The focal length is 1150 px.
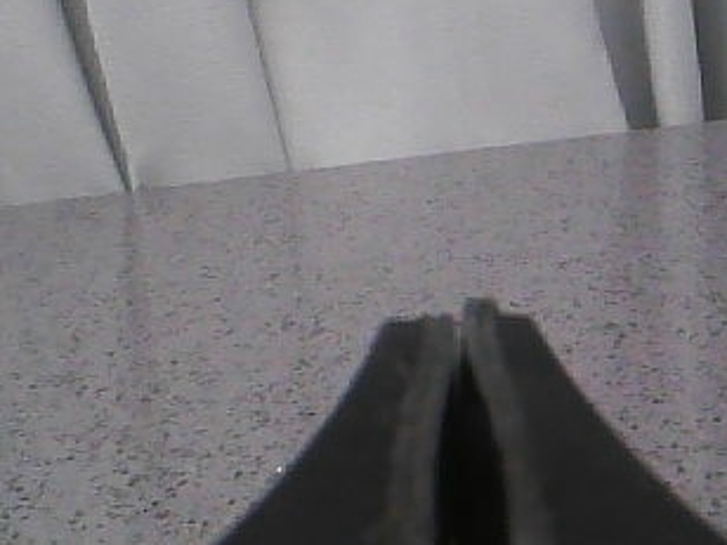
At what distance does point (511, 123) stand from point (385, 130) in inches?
2.76

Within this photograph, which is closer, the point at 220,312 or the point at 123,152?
the point at 220,312

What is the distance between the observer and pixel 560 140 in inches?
24.85

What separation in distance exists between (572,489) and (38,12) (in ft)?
1.931

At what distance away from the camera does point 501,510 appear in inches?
3.47

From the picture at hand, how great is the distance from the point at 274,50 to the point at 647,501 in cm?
57.4

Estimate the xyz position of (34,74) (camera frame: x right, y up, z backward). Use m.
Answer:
(-0.176, 0.107, -0.631)

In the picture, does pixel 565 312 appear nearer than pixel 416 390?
No

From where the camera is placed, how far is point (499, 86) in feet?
2.052

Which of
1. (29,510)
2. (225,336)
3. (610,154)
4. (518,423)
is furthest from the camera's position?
(610,154)

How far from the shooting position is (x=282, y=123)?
64.9 cm

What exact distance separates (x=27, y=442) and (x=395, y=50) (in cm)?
31.4

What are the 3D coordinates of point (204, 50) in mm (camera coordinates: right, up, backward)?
(-86, 119, -620)

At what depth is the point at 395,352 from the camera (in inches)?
4.40

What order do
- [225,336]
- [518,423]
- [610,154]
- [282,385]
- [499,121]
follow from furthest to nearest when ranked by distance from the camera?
[499,121]
[610,154]
[225,336]
[282,385]
[518,423]

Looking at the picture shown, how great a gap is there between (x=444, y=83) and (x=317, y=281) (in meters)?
0.187

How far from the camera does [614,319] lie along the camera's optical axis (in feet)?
1.349

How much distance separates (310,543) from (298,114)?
22.77 inches

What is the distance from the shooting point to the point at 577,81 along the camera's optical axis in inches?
24.41

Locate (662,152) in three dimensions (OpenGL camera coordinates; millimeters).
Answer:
(152, 61, -580)

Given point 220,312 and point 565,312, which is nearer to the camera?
point 565,312

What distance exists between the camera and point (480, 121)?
634mm

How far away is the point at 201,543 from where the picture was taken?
325 millimetres
